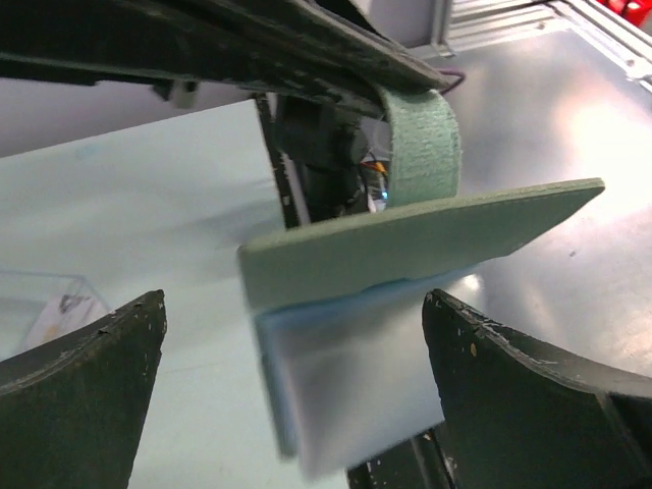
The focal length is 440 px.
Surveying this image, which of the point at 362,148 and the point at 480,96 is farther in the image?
the point at 480,96

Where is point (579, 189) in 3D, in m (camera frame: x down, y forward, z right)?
(-0.016, 0.129, 0.072)

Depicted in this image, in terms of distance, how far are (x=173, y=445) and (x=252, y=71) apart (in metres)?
0.364

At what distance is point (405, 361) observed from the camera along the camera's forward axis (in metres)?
0.187

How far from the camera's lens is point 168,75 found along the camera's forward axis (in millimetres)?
107

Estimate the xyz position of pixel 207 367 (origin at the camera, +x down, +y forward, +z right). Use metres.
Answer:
(0.119, 0.417, -0.115)

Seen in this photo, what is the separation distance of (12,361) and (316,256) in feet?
0.248

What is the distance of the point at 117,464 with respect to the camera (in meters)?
0.106

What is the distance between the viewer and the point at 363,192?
20.24 inches

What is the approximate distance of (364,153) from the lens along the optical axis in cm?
44.2

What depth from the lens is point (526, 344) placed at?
99 mm

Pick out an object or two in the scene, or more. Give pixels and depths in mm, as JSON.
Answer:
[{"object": "holder", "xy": [413, 239], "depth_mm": 133}, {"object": "card", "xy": [362, 397], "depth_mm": 179}]

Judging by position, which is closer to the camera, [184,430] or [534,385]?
[534,385]

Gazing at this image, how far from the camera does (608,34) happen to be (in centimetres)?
71.7

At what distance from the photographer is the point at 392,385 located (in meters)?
0.184

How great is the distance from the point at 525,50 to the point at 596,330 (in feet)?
1.609

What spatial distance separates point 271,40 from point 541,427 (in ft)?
0.329

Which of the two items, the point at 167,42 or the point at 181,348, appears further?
the point at 181,348
